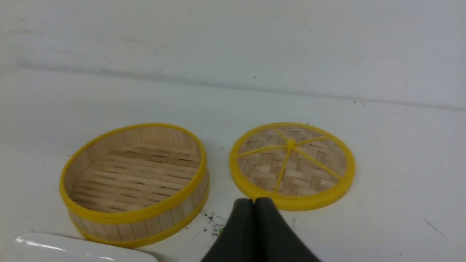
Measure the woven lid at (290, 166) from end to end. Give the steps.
True size ~ 20.6 cm
Edge pixels: (230, 166), (354, 166)
Apparent size = 354 - 230 = 124 px
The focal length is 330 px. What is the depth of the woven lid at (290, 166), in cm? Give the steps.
Distance = focal length * true size / apparent size = 330 * 20.6 / 124 = 54.8 cm
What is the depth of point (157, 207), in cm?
43.8
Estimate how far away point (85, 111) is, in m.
0.784
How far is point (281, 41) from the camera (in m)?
0.733
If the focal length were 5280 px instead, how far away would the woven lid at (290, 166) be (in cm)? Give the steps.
Distance = focal length * true size / apparent size = 5280 * 20.6 / 124 = 877.2 cm
